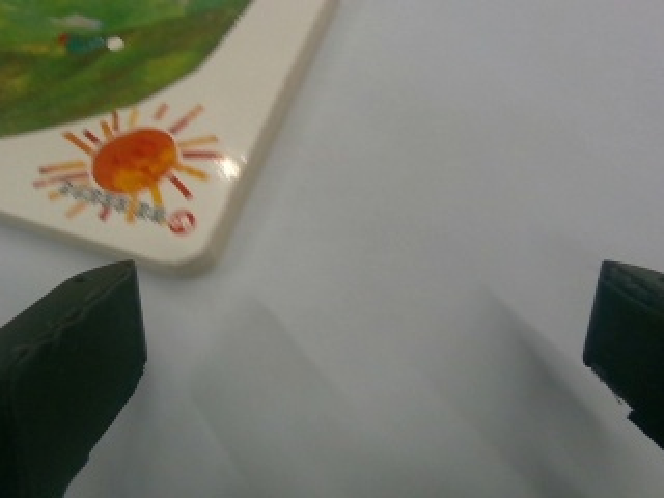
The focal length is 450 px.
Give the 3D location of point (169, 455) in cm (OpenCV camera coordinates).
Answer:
(-3.6, 4.6, 9.9)

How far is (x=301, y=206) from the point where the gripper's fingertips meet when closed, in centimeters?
2.8

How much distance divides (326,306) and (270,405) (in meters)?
0.027

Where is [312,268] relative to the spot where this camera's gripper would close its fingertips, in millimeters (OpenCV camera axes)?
(-12, -1, 6)

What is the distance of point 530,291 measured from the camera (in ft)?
0.380

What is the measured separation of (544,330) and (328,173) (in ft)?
0.233

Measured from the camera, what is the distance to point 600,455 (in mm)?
99

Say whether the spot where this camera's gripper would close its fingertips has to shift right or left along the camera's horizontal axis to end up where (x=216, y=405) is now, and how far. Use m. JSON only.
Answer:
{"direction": "left", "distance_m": 0.033}

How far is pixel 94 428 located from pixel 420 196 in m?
0.096

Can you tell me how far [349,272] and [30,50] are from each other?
12.7cm

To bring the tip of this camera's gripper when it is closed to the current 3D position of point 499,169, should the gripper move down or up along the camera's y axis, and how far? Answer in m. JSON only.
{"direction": "up", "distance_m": 0.030}

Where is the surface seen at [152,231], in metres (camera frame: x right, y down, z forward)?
(-0.047, -0.005, 0.117)

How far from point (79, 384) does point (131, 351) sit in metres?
0.013

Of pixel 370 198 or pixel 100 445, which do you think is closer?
pixel 100 445

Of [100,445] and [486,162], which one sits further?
[486,162]

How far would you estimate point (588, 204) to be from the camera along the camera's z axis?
0.127 metres

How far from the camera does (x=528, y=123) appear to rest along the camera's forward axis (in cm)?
14.0

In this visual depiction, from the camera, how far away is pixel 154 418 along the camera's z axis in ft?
0.336

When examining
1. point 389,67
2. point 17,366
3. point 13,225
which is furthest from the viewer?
point 389,67

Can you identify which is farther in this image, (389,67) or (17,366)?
(389,67)

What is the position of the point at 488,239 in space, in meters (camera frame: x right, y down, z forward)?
(0.042, -0.003, 0.122)

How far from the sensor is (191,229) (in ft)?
0.389

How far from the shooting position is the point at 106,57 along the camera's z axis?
142 millimetres

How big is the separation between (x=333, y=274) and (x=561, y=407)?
0.062 m

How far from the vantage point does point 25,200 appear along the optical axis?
0.397 ft

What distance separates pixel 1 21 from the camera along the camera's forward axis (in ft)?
0.483

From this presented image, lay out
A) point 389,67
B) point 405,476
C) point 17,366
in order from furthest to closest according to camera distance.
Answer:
point 389,67, point 405,476, point 17,366
